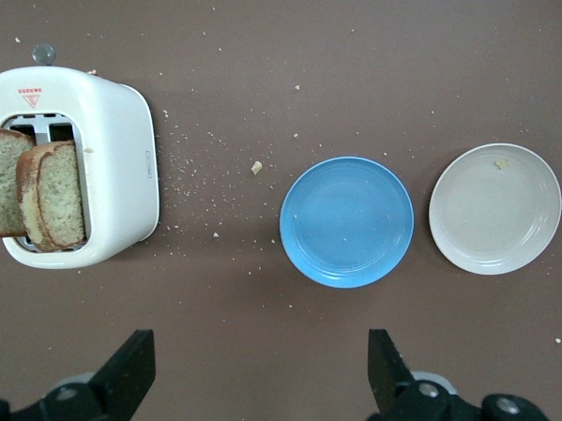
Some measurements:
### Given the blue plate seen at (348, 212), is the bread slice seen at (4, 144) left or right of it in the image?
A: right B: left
B

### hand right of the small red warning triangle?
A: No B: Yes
B

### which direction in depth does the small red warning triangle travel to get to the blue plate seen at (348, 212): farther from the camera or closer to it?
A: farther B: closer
A

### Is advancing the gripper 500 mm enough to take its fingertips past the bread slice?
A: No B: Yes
B

